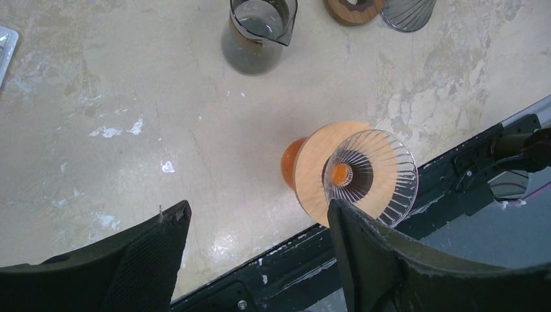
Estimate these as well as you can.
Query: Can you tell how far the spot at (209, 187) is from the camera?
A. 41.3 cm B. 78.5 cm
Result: A.
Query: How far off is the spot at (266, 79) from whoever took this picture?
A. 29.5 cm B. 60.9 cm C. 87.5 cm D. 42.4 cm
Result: D.
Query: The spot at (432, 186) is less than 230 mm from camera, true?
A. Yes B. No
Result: B.
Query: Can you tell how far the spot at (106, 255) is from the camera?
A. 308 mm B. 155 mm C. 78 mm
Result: C.
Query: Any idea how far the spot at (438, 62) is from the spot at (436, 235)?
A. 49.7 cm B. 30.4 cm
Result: B.
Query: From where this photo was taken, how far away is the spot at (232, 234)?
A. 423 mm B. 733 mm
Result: A.
